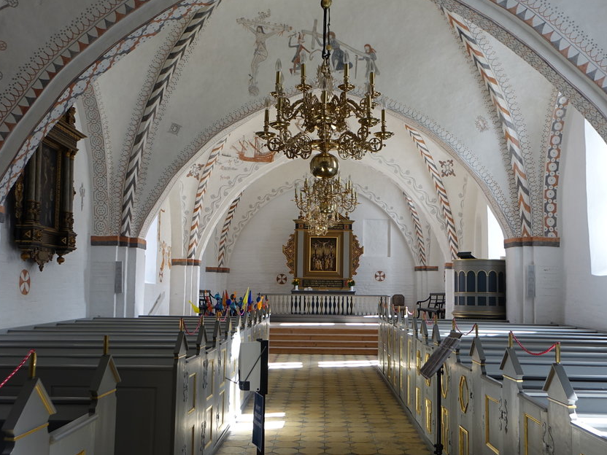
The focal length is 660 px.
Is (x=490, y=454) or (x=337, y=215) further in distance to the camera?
(x=337, y=215)

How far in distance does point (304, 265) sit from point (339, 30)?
1108 centimetres

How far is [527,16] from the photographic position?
21.5ft

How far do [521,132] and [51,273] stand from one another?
24.2 ft

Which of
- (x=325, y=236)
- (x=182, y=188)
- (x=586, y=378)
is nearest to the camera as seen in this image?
(x=586, y=378)

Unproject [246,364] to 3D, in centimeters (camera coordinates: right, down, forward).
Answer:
(-27, 65, 312)

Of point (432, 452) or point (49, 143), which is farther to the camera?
point (49, 143)

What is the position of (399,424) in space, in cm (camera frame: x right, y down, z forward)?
(106, 216, 725)

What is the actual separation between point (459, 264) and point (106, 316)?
613 cm

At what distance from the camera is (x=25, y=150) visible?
22.0 feet

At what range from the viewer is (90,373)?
3896 mm

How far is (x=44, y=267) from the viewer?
894 cm

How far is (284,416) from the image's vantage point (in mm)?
7577

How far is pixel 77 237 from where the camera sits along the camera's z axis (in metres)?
10.0

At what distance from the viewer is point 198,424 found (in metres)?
5.09

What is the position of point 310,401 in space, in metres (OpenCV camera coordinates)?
(0.09, 2.25, 8.58)

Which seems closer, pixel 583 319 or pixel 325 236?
pixel 583 319

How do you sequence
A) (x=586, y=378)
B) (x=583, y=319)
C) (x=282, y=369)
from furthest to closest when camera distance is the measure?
1. (x=282, y=369)
2. (x=583, y=319)
3. (x=586, y=378)

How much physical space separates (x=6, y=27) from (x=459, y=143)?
23.6 feet

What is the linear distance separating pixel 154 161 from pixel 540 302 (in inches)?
263

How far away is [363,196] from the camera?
2066 cm

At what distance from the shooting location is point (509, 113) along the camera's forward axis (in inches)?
406

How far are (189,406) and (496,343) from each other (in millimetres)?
2836
